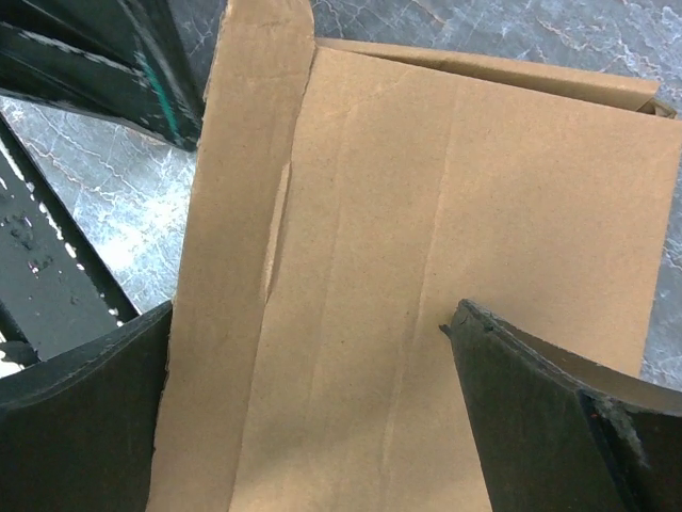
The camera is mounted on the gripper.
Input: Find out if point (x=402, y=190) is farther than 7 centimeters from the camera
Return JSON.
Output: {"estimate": true}
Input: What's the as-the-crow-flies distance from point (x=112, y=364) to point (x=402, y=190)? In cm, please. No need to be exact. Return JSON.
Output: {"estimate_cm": 10}
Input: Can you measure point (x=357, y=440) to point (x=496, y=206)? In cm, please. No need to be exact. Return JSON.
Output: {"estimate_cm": 9}
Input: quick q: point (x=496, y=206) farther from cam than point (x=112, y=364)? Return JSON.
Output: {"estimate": true}
